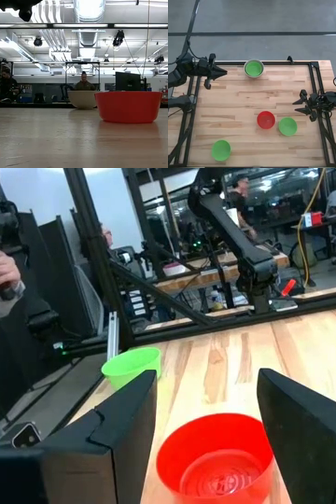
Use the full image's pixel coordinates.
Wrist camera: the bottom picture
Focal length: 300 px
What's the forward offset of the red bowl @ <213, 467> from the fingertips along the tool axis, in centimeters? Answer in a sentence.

The fingertips would draw level with the red bowl @ <213, 467> after a forward move of 17.2 cm.

